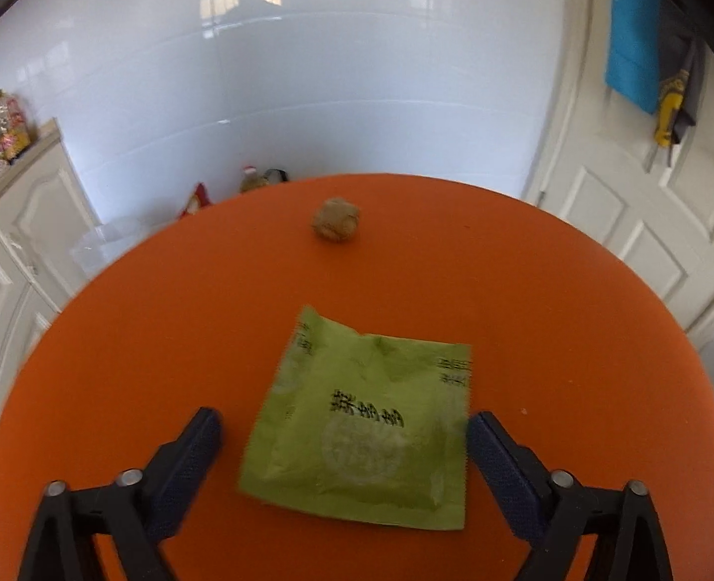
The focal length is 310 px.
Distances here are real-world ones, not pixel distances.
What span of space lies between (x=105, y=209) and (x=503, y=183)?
55.23 inches

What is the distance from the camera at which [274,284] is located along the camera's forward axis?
0.160 metres

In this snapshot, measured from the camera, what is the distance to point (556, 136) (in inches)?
35.22

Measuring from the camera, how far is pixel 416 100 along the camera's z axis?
2.499 feet

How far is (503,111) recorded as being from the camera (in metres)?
0.812

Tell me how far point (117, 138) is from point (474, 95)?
1057mm

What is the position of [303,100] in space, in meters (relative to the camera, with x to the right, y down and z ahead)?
(-0.135, -0.509, 0.707)

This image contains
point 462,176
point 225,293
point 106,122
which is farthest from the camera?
point 462,176

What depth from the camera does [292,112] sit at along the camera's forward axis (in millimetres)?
725

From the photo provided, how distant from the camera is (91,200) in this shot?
69.2 centimetres

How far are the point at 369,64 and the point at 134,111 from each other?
64.3 cm

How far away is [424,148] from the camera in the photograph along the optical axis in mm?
886

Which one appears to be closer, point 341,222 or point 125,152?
point 341,222

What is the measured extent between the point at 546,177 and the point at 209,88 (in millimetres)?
1218

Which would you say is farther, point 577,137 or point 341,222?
point 577,137

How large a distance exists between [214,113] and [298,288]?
0.773 meters

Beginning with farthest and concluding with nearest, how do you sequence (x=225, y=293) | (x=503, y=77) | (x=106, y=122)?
1. (x=503, y=77)
2. (x=106, y=122)
3. (x=225, y=293)

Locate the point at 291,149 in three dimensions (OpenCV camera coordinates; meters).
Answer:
(-0.180, -0.404, 0.806)

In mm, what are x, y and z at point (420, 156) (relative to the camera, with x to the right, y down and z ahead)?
(204, -426, 903)

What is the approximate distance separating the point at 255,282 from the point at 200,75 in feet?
2.512

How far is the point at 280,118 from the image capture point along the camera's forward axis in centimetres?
72.9

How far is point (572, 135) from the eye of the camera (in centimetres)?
86.9

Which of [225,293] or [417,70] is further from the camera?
[417,70]
